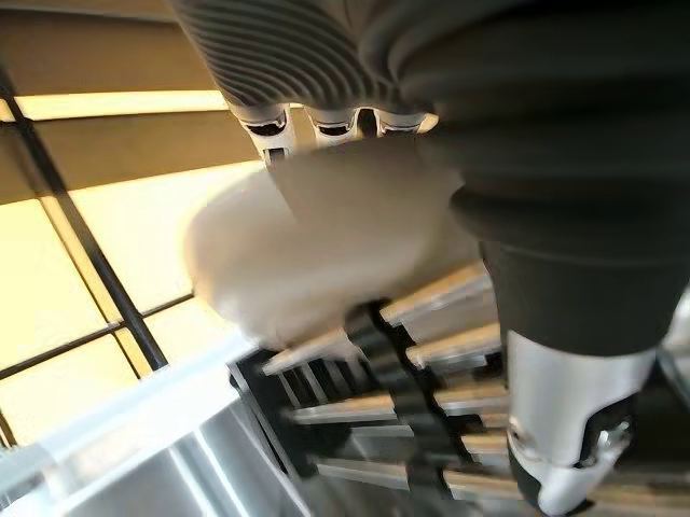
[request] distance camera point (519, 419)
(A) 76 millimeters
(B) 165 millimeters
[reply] A
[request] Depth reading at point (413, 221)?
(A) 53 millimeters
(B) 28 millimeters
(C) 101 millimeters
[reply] C
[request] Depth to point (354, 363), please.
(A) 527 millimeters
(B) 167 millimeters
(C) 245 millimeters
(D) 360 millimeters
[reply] B
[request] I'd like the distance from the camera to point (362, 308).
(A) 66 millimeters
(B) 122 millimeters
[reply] B
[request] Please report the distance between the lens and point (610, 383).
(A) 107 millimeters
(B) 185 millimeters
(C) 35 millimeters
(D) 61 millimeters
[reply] D
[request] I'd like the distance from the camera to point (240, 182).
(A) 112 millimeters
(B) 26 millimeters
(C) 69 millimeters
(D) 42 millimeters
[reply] A
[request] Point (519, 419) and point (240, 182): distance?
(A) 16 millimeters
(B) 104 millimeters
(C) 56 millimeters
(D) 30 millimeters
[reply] B
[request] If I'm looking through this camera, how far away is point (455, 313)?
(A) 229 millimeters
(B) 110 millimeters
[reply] B
